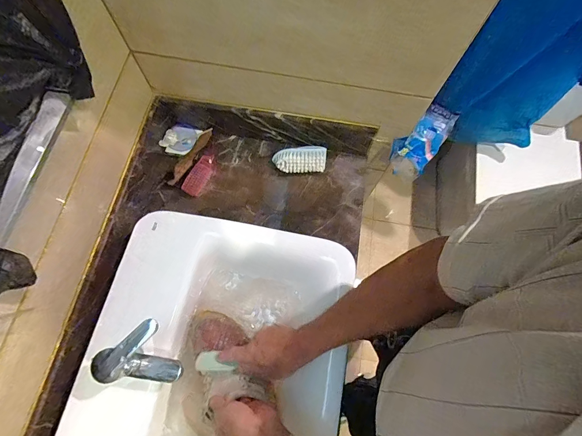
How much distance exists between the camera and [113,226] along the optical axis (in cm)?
66.5

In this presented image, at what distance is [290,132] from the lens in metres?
0.781

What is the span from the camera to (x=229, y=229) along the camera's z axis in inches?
26.17

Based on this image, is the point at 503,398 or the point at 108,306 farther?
the point at 108,306

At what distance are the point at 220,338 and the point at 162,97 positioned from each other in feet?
1.822

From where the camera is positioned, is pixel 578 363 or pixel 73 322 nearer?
pixel 578 363

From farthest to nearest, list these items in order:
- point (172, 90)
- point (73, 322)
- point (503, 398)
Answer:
point (172, 90)
point (73, 322)
point (503, 398)

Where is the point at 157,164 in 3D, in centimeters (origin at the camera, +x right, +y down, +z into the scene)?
(-32.2, -13.0, 77.4)

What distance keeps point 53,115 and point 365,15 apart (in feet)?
1.580

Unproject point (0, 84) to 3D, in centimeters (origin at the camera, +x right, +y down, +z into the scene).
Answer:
(-31.6, -14.5, 34.7)

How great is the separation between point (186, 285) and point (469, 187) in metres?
1.283

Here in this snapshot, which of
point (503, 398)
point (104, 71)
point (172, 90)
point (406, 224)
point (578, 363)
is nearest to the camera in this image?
point (578, 363)

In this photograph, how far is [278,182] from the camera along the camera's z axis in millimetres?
791

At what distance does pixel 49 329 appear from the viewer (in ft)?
1.772

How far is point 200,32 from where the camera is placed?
561mm

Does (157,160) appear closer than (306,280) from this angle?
No

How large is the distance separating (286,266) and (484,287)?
0.411 metres

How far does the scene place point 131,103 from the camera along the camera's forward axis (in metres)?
0.734

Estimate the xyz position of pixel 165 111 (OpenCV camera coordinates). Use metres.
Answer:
(-0.306, -0.261, 0.781)

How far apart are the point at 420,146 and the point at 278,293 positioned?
0.516 metres

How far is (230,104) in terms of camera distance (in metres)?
0.738

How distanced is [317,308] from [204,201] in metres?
0.362

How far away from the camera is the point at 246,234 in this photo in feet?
2.180
